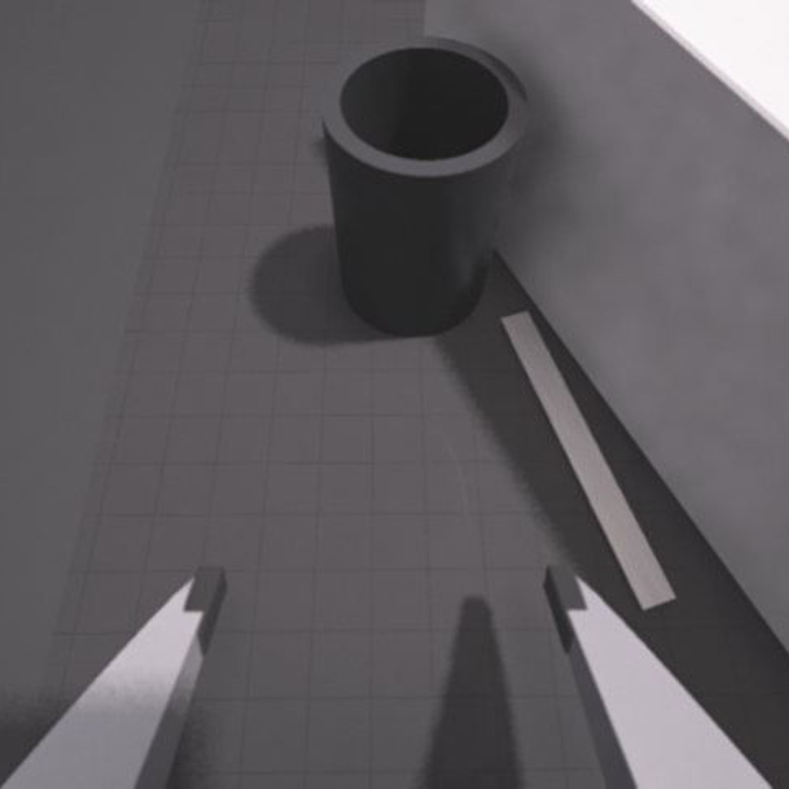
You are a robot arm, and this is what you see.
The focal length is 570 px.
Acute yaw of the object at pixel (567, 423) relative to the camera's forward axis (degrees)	20
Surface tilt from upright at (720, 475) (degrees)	0
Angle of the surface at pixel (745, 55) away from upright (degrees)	90
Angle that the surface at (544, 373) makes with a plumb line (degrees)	90
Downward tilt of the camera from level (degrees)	64
